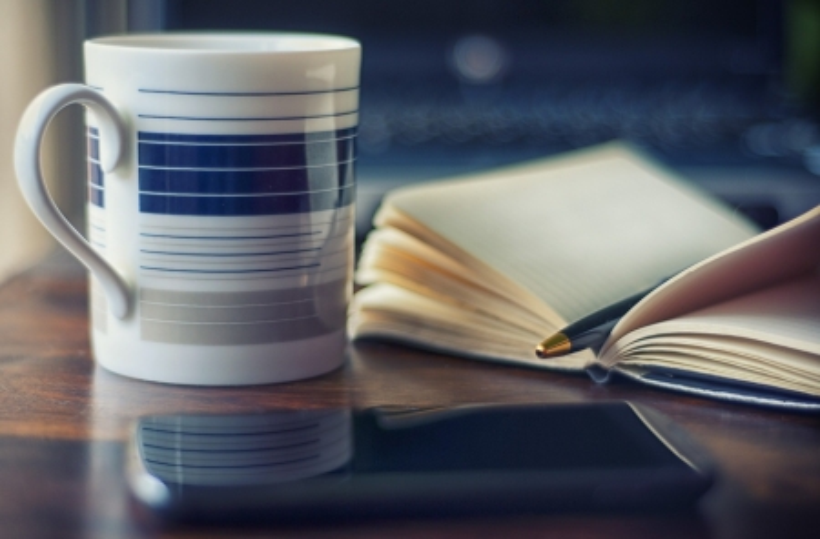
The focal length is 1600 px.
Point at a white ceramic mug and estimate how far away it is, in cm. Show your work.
Pixel: (212, 201)
Edges: (197, 37), (226, 383)
Size in pixels = sqrt((226 - 197)^2 + (383 - 37)^2) = 347 px
True size: about 9.9 cm
Distance = focal length * true size / size in pixels = 1600 * 9.9 / 347 = 45.6 cm
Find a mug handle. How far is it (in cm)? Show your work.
Pixel: (39, 184)
Edges: (53, 86), (115, 315)
Size in pixels = sqrt((115 - 53)^2 + (315 - 86)^2) = 237 px
True size: about 6.7 cm
Distance = focal length * true size / size in pixels = 1600 * 6.7 / 237 = 45.2 cm
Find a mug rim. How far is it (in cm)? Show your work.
Pixel: (228, 42)
Edges: (86, 42), (359, 46)
Size in pixels = sqrt((359 - 86)^2 + (46 - 42)^2) = 273 px
True size: about 8.9 cm
Distance = focal length * true size / size in pixels = 1600 * 8.9 / 273 = 52.2 cm
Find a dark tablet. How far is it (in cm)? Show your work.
Pixel: (414, 463)
Edges: (130, 468), (704, 457)
Size in pixels = sqrt((704 - 130)^2 + (468 - 457)^2) = 574 px
True size: about 14.4 cm
Distance = focal length * true size / size in pixels = 1600 * 14.4 / 574 = 40.1 cm
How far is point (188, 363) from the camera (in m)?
0.47
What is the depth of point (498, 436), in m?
0.42
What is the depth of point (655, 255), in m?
0.54
